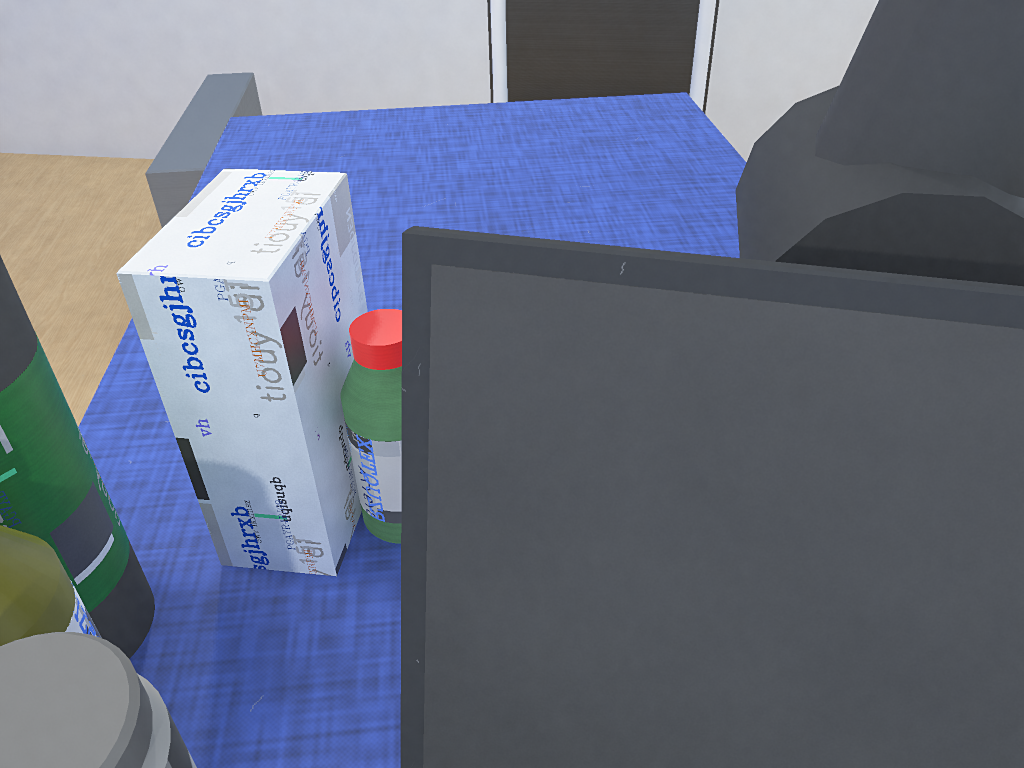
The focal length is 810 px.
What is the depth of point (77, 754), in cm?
18.9
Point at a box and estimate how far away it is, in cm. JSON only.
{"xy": [258, 360], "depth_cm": 32.1}
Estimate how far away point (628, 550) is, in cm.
24.6
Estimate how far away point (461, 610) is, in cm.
26.9
